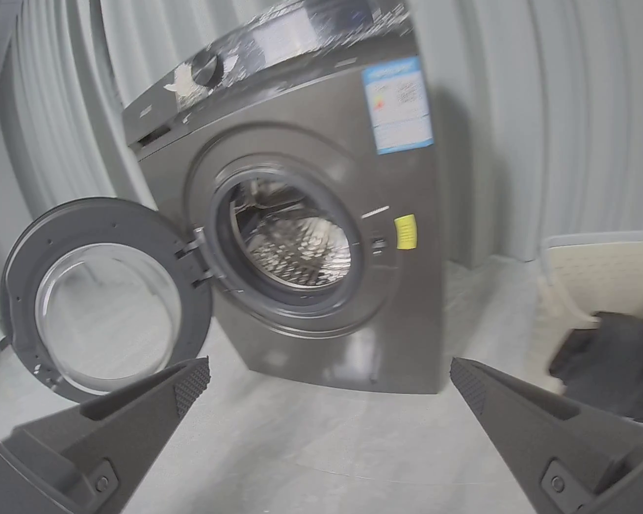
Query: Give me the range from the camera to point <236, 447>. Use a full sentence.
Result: Along the camera's viewing axis, point <236, 447> is 58.8 cm out.
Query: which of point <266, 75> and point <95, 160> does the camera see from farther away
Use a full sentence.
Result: Measured from the camera, the farther of point <266, 75> and point <95, 160> is point <95, 160>.
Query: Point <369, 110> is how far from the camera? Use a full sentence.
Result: From the lens, point <369, 110> is about 28.8 cm away.
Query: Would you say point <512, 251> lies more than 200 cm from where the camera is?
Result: No.
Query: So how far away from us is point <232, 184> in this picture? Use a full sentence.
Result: Point <232, 184> sits 42.1 cm from the camera.
